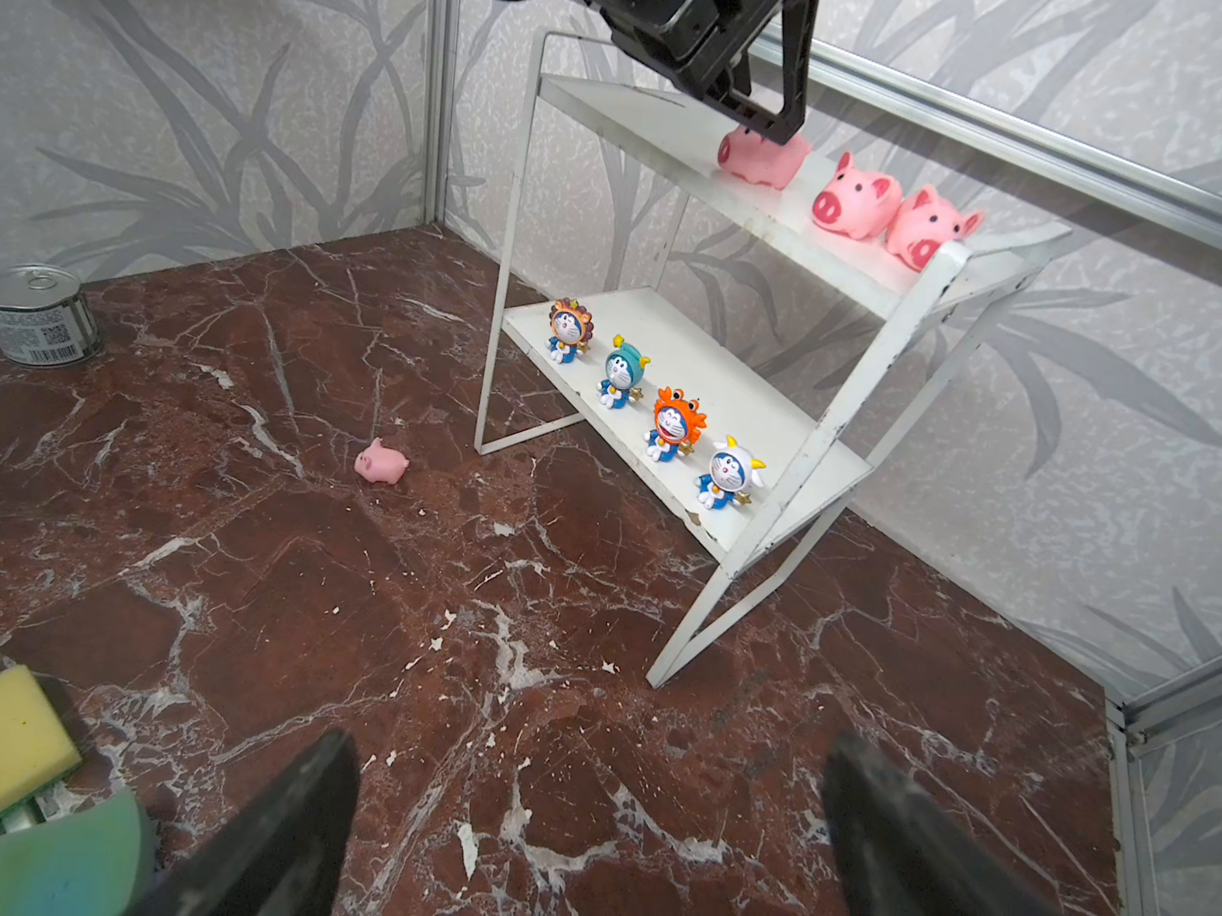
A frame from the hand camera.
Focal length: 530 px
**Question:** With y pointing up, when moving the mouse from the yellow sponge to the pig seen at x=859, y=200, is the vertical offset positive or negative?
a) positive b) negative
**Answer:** a)

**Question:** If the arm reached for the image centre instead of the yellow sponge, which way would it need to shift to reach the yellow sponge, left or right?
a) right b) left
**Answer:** b)

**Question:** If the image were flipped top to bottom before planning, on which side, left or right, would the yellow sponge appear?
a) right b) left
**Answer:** b)

